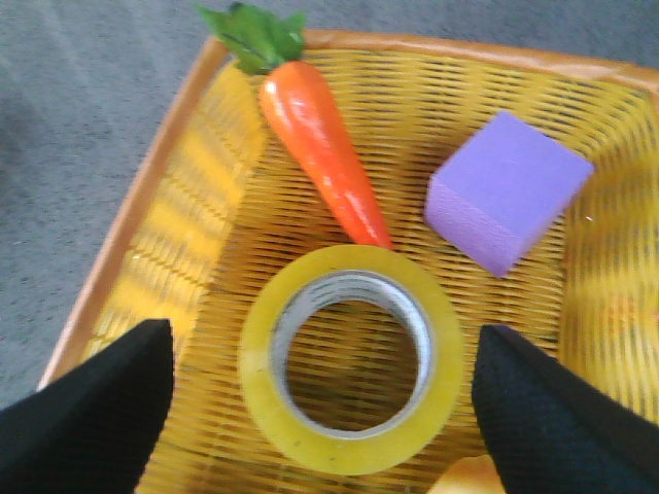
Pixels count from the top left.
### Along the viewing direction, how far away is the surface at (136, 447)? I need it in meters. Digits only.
0.091

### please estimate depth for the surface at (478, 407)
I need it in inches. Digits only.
4.5

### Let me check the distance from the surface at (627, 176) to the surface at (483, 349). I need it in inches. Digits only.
9.8

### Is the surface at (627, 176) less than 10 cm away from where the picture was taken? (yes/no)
no

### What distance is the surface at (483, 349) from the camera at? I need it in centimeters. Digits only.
10.8

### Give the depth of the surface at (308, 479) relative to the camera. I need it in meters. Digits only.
0.270

